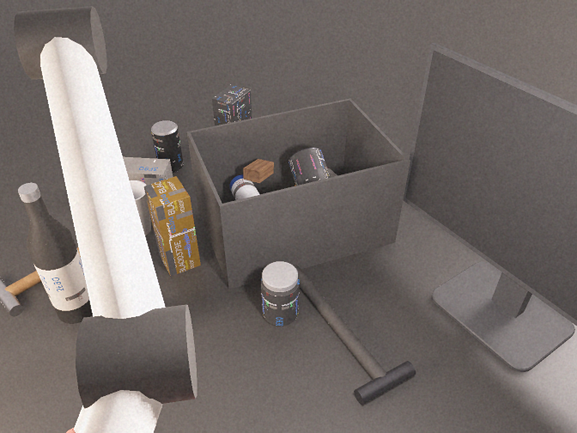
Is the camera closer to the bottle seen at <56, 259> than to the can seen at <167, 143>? yes
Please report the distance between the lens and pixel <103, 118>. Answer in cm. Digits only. 57.3
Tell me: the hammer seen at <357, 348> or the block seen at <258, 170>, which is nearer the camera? hammer
